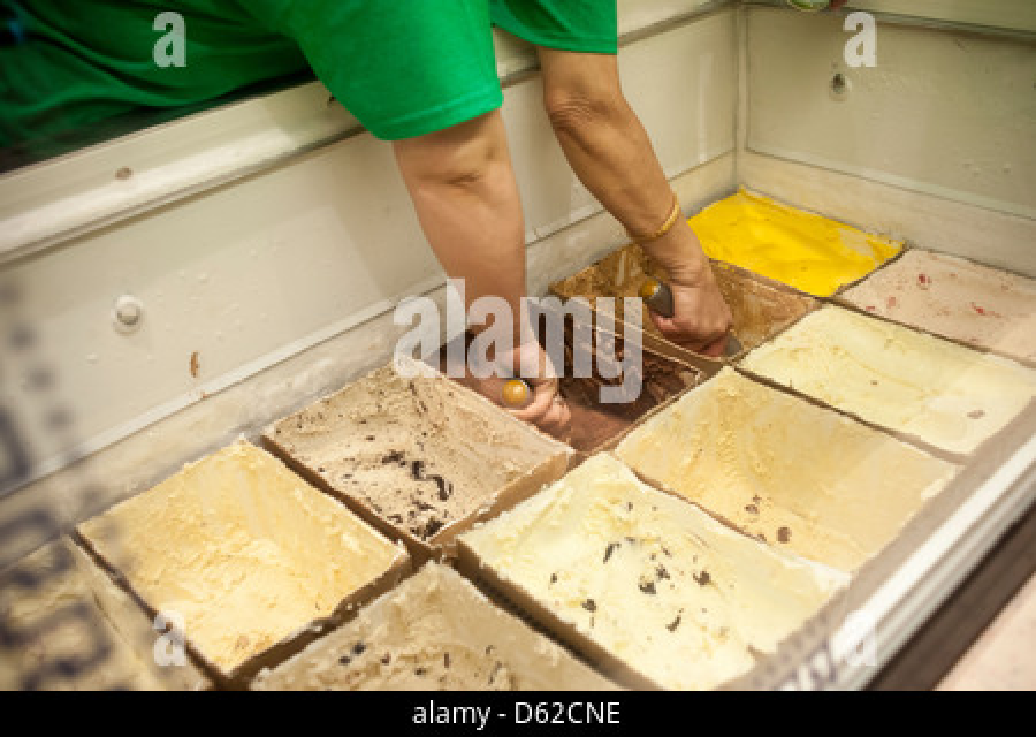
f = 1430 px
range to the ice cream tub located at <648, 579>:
120.2cm
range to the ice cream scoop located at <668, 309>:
144.8cm
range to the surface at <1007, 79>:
140.4cm
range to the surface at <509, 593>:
112.5cm
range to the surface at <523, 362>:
134.3cm
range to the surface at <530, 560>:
118.9cm
